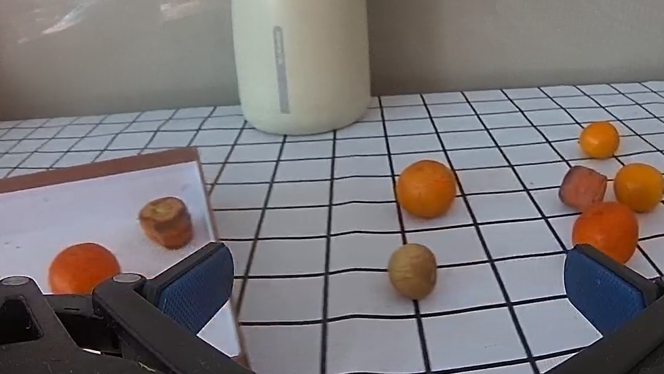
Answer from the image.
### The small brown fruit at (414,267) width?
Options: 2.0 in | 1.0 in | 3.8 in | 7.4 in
1.0 in

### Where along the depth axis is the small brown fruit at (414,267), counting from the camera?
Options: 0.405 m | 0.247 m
0.247 m

